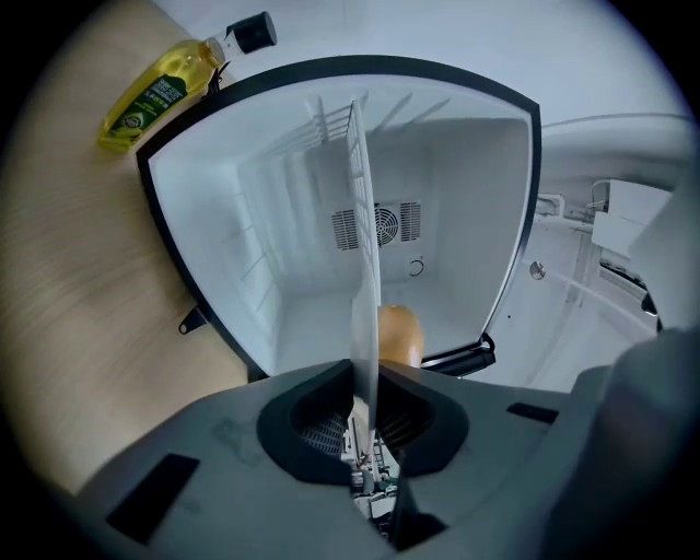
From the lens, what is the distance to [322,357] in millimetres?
284

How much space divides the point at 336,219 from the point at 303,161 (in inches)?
5.17

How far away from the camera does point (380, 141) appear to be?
0.796ft

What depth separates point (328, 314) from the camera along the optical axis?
37.4cm

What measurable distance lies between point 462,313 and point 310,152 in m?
0.43

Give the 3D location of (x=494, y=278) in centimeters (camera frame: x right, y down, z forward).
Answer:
(21.6, -0.1, 20.6)

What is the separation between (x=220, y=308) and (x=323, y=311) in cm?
23.7

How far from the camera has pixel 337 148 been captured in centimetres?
25.8

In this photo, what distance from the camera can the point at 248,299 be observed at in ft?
0.77

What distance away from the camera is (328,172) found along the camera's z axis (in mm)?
282

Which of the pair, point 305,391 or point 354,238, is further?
point 354,238

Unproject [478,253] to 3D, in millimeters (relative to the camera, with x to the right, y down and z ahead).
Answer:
(206, -42, 231)

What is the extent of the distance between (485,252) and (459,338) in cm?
16.5

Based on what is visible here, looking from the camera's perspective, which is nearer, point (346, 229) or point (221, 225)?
point (221, 225)

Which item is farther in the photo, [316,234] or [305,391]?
[316,234]

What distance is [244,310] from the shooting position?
0.22 meters

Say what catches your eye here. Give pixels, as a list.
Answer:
- food [400,334]

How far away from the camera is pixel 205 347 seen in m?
0.17
